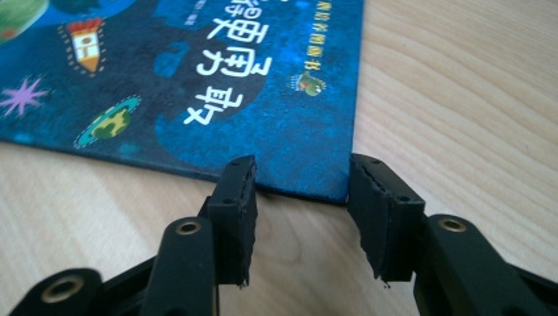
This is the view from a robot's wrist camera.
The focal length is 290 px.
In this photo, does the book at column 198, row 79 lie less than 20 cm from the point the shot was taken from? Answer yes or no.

yes

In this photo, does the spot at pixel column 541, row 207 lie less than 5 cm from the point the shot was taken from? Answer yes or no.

no

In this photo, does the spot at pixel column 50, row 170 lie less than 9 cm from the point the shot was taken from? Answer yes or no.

no

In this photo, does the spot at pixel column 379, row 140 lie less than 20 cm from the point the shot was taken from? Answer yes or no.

yes

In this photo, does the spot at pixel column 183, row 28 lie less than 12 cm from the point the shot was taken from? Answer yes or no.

no

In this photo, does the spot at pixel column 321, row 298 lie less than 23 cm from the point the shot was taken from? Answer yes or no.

yes

